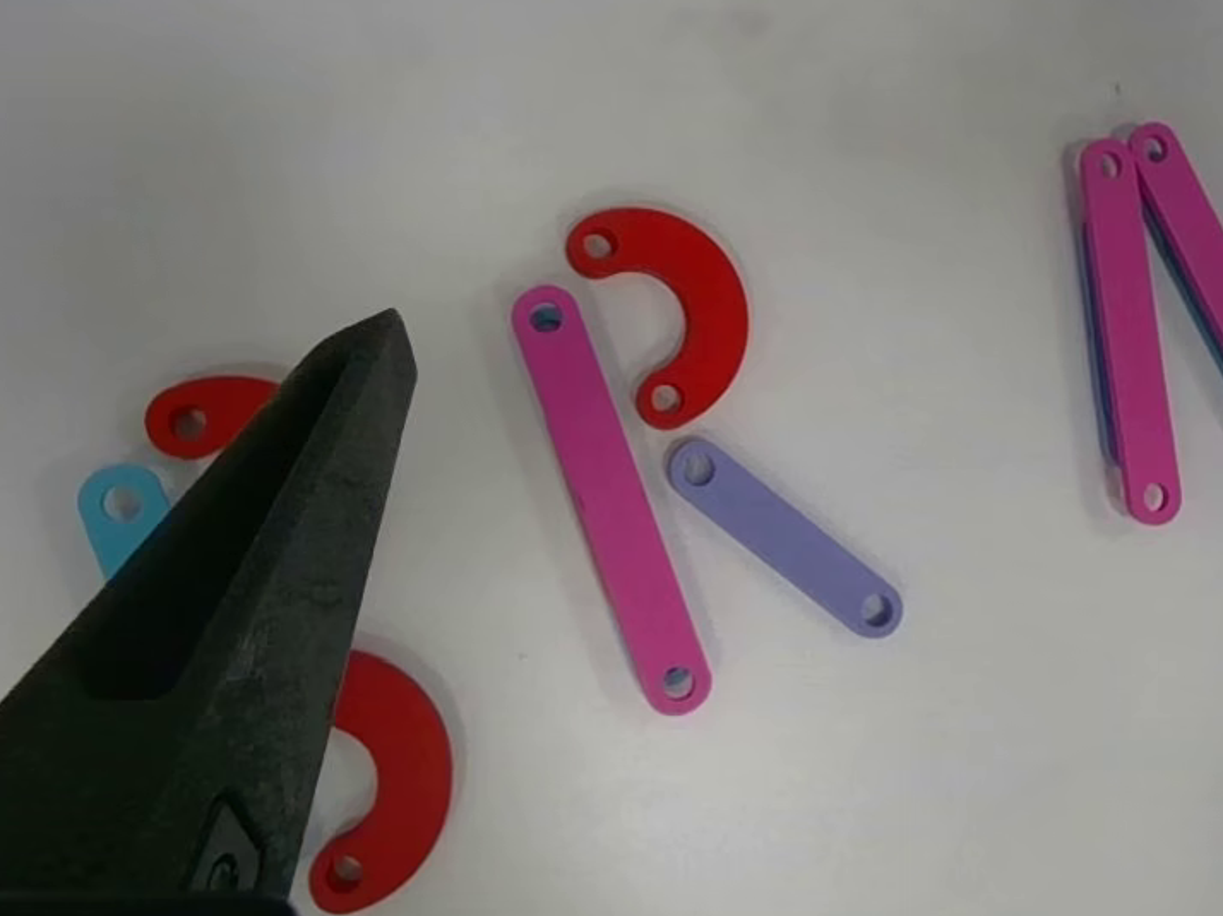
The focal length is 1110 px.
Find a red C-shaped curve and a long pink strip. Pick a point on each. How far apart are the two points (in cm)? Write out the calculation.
Red C-shaped curve: pixel (626, 240), depth ≈ 33.5 cm
Long pink strip: pixel (1127, 334), depth ≈ 36.7 cm
Difference across the image ≈ 16.5 cm
Depth difference = 36.7 - 33.5 = 3.2 cm
Distance = √(difference across the image² + depth difference²) = √(16.5² + 3.2²) = 16.8 cm
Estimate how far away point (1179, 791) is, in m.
0.369
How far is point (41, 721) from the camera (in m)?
0.074
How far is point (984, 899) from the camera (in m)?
0.348
